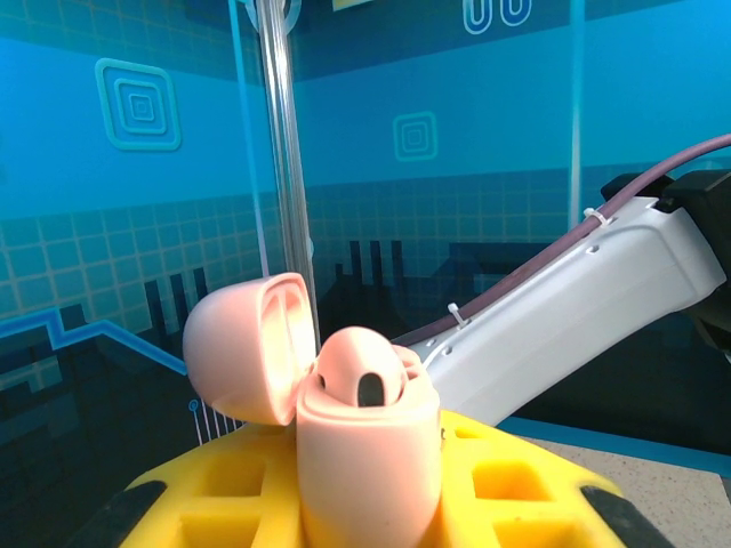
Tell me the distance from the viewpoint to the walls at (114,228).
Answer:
58.5 cm
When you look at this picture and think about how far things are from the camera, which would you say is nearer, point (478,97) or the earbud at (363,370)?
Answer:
the earbud at (363,370)
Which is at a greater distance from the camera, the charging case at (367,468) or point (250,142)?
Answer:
point (250,142)
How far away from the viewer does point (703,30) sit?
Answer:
53.5 cm
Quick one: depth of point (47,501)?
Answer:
51.9 cm
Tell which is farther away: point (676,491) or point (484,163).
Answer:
point (484,163)
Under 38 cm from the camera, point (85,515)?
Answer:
no
